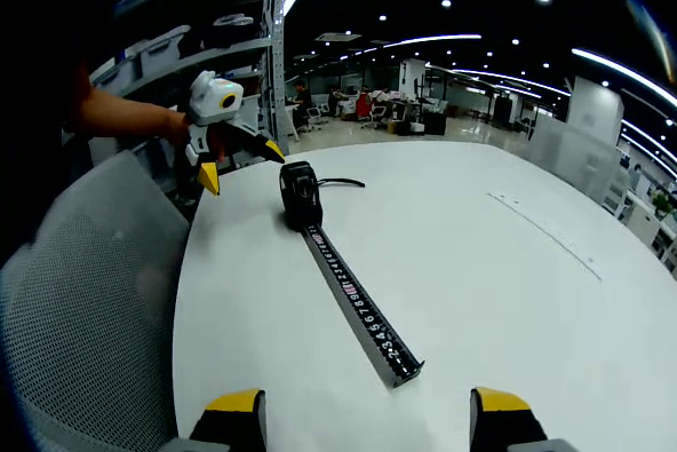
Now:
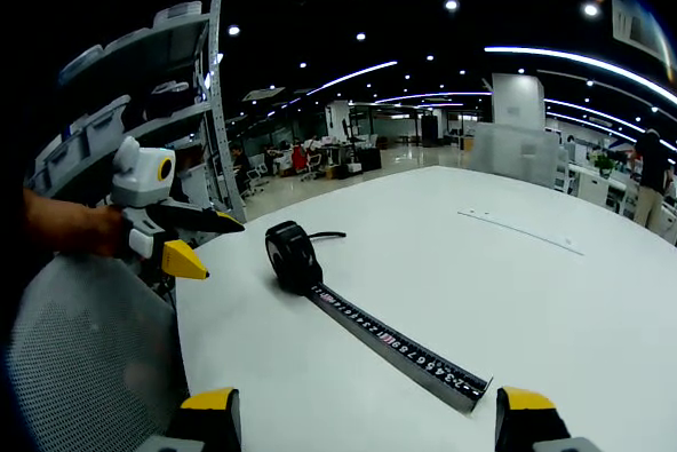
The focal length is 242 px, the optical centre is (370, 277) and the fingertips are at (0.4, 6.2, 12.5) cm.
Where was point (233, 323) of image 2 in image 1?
[231, 243]
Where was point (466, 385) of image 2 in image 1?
[398, 359]
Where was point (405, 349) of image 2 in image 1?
[360, 304]
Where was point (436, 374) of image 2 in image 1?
[375, 337]
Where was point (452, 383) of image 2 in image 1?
[386, 352]
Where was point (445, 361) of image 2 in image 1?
[390, 327]
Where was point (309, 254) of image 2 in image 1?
[312, 195]
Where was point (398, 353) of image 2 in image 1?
[352, 305]
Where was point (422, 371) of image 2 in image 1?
[364, 329]
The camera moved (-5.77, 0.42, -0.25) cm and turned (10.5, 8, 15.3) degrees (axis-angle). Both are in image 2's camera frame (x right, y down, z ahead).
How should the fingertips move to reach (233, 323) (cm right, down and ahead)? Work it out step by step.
Same point in image 1: (231, 243)
Lens distortion: too large to triangulate
Estimated depth ~ 27.1 cm
Right of the camera ~ -17.5 cm
Down from the camera ~ 5.8 cm
Offset = (right, down, depth) - fingertips = (-17.5, 5.8, 27.1) - (0.4, 6.2, 12.5) = (-17.9, -0.4, 14.6) cm
Between the fingers? no
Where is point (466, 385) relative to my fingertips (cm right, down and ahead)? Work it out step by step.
Same point in image 1: (398, 359)
Lens distortion: too large to triangulate
Estimated depth ~ 16.4 cm
Right of the camera ~ 7.4 cm
Down from the camera ~ 8.4 cm
Offset = (right, down, depth) - fingertips = (7.4, 8.4, 16.4) - (0.4, 6.2, 12.5) = (7.0, 2.2, 3.9) cm
Between the fingers? no
